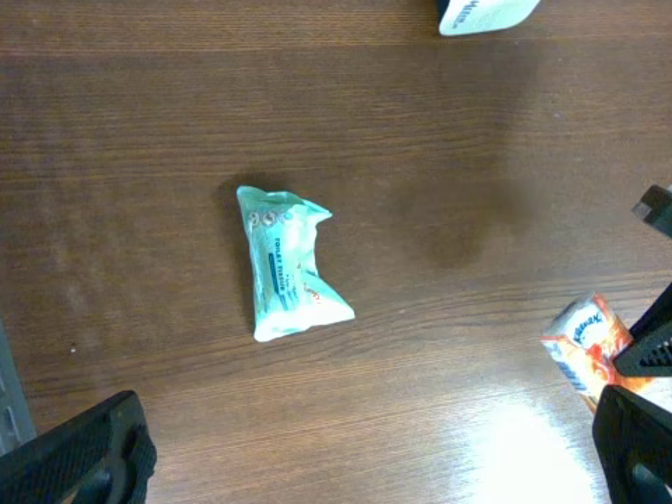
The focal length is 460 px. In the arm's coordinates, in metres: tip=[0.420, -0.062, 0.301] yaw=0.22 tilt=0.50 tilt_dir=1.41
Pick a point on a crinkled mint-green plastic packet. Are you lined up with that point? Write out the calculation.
Crinkled mint-green plastic packet: at (298, 303)
Going straight down, the gripper lands at: (304, 297)
Offset right in the picture ≈ -0.004 m
Offset up in the picture ≈ -0.005 m
Picture right, in the arm's axes = (cos(yaw), sin(yaw)) = (cos(0.22), sin(0.22)) = (0.976, 0.218)
Picture up, in the arm's axes = (-sin(yaw), cos(yaw)) = (-0.218, 0.976)
Move = offset right × picture right + offset up × picture up = -0.004 × (0.976, 0.218) + (-0.005) × (-0.218, 0.976) = (-0.003, -0.006) m
Target = tip + move = (0.420, -0.062) + (-0.003, -0.006) = (0.417, -0.068) m
Distance to move = √((-0.003)² + (-0.006)²) = 0.007 m
Lined up (within 0.02 m)? 0.007 < 0.02, so yes
